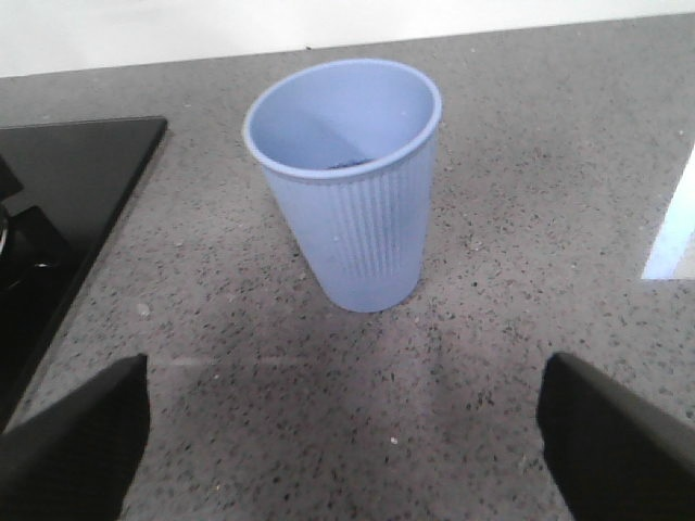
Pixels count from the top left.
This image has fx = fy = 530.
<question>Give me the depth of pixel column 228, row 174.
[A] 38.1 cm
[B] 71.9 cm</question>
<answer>[A]</answer>
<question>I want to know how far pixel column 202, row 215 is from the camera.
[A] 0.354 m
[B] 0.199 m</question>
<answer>[A]</answer>
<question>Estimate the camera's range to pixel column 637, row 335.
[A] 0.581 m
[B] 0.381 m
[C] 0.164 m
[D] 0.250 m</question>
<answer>[D]</answer>
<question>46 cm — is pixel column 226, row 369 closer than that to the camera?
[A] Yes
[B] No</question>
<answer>[A]</answer>
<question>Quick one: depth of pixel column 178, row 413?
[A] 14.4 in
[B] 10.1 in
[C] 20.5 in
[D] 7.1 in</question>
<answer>[B]</answer>
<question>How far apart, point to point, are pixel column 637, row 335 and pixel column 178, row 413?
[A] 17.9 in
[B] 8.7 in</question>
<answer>[B]</answer>
